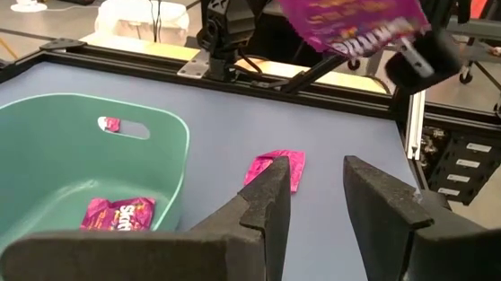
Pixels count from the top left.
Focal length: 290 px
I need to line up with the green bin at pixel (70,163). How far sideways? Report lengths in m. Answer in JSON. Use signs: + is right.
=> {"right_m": -0.271}
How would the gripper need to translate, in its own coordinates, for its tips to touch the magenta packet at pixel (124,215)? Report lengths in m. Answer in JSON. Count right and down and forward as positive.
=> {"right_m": -0.194, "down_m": 0.150, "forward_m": 0.170}
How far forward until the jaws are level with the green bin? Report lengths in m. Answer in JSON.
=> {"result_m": 0.207}
